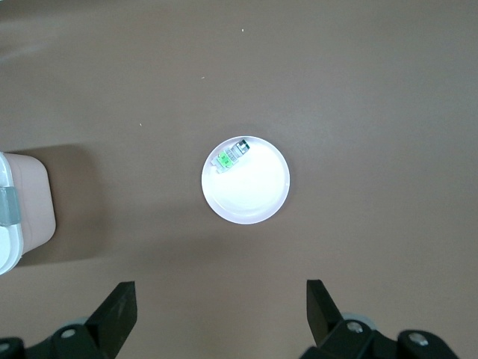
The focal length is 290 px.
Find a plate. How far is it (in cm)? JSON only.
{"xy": [246, 194], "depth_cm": 62.2}
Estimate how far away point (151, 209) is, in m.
0.64
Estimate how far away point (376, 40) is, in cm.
59.5
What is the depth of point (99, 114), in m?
0.63
